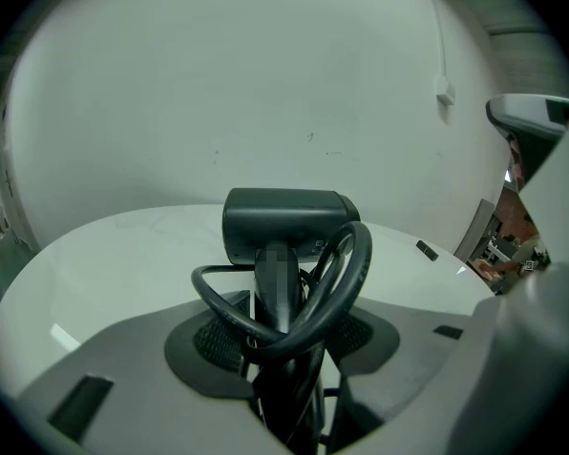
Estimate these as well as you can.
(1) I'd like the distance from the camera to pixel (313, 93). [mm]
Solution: The depth is 282 millimetres.
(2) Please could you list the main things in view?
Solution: In view are a dark cylindrical device, looped black cables, grey and black gripper-like parts, a white tabletop, a small dark object on it, a pale wall with a small white box, and a white and dark object on the right.
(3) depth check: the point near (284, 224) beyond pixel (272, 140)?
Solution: No
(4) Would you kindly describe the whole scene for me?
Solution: This is a wide-angle view with a dark, rounded device on a stand in the middle and thick black cables looped around it. Grey and black parts fill the lower edge, and behind them are a white surface and a plain, pale wall. A white and dark object reaches in from the right, with some clutter visible in the background beyond it.
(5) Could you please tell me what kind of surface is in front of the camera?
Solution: It is a smooth, white surface that looks like a tabletop, set against a pale wall.
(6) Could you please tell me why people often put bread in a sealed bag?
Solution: A sealed bag helps keep bread from drying out.
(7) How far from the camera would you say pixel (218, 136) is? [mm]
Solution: That's 314 millimetres.
